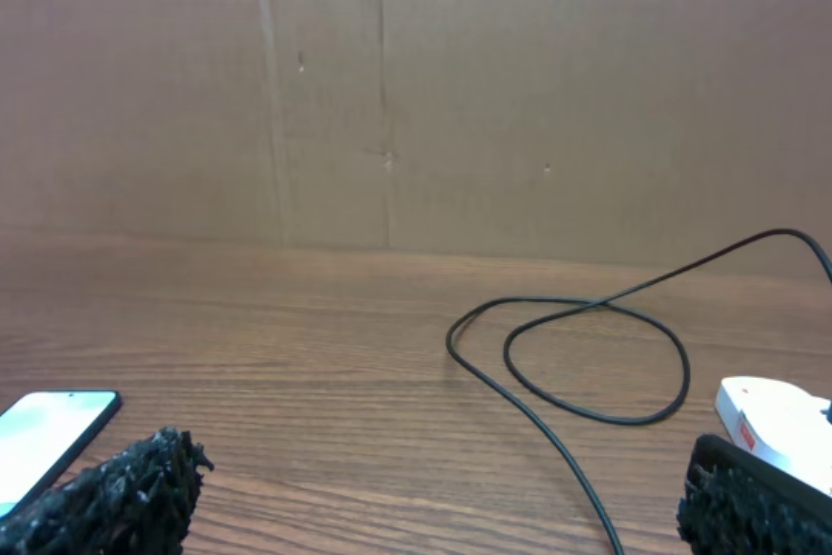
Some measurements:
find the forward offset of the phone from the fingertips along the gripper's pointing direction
Around 17.5 centimetres forward.
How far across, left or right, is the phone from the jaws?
Around 28.2 centimetres left.
